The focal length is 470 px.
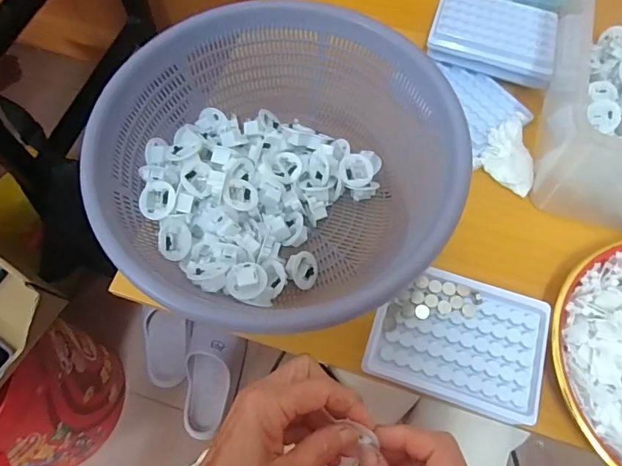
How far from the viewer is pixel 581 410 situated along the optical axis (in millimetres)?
360

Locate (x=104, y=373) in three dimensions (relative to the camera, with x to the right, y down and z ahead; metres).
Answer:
(-0.337, 0.230, 0.770)

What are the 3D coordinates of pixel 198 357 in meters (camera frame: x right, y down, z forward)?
(-0.198, 0.220, 0.829)

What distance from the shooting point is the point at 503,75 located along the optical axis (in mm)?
497

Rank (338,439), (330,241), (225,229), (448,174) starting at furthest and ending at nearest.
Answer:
(330,241) > (225,229) > (448,174) > (338,439)

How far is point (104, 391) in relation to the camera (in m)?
0.76

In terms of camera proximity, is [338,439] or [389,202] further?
[389,202]

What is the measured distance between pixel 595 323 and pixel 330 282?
0.22 metres

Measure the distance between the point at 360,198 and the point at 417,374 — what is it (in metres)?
0.17

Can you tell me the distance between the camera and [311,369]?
0.30 metres

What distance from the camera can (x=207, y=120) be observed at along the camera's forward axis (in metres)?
0.44

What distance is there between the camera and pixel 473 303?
15.08 inches

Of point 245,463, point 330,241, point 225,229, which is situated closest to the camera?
point 245,463

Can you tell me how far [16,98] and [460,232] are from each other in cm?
101.6

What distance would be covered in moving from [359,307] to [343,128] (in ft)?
0.75

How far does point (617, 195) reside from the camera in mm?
435

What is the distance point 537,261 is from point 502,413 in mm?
149

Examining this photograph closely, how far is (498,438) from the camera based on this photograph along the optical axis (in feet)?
1.30

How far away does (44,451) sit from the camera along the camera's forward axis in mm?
646

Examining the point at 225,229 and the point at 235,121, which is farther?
the point at 235,121

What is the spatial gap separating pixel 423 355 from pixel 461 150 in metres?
0.16

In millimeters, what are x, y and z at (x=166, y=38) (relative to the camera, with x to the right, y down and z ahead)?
(-122, -165, 392)
